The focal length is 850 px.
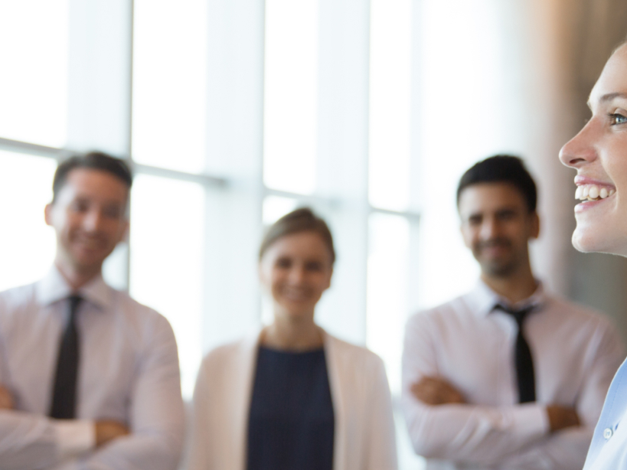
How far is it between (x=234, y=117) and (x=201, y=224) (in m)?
0.81

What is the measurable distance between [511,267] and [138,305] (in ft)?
4.54

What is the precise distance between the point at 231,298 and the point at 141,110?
59.4 inches

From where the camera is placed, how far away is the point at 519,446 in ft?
9.10

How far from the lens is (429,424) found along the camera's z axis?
2820 millimetres

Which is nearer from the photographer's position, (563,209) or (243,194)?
(563,209)

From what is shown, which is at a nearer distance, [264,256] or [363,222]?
[264,256]

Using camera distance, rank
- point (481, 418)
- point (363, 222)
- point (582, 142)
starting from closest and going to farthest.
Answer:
point (582, 142) → point (481, 418) → point (363, 222)

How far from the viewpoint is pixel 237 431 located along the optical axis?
2857 millimetres

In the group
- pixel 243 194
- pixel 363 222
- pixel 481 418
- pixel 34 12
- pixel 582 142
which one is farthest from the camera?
pixel 363 222

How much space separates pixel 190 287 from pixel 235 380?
3109 mm

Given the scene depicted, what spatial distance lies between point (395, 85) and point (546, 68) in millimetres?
2686

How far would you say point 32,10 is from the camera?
4.82 meters

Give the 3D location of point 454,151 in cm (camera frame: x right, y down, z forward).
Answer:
(91, -54, 552)

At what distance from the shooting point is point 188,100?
19.4ft

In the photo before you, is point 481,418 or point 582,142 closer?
point 582,142

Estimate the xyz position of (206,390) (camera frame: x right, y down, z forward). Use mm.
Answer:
(-381, 551, 2975)

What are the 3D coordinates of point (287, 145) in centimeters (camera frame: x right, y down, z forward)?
(-21, -71, 674)

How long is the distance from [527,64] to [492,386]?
276cm

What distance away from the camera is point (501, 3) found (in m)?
5.34

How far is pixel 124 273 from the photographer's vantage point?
5020mm

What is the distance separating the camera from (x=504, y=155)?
3156 millimetres

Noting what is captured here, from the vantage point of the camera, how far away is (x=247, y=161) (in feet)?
20.1
